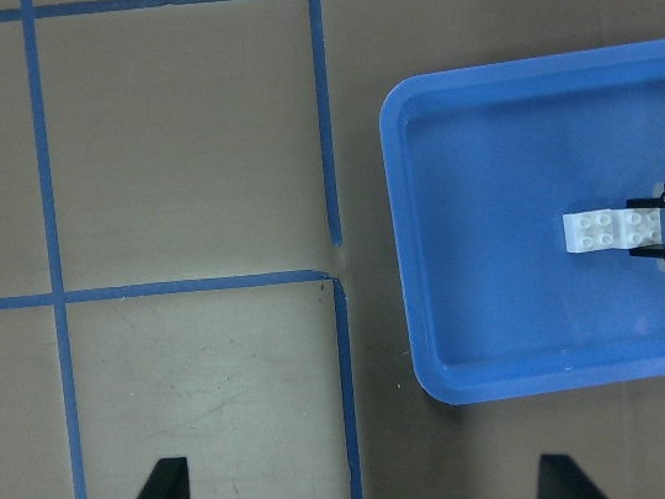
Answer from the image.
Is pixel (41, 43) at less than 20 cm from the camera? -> no
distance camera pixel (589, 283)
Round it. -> It's 49 cm away.
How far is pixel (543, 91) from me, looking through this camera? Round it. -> Its depth is about 48 cm.
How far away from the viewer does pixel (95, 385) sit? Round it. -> I'd estimate 49 cm.
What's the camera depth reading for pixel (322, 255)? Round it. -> Somewhere near 49 cm.
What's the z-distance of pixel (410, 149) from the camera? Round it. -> Maybe 48 cm.
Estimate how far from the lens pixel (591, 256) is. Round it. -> It's roughly 49 cm from the lens.
